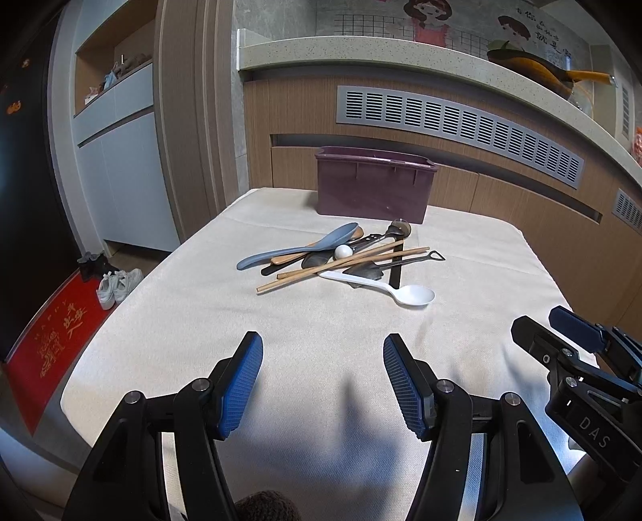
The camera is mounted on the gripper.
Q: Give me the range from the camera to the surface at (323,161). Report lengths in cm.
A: around 34.4 centimeters
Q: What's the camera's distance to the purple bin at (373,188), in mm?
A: around 363 millimeters
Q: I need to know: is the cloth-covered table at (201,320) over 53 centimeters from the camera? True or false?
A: false
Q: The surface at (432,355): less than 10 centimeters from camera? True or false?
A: false
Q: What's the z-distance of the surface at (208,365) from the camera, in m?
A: around 0.177 meters
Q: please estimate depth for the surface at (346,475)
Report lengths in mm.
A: around 118 millimeters
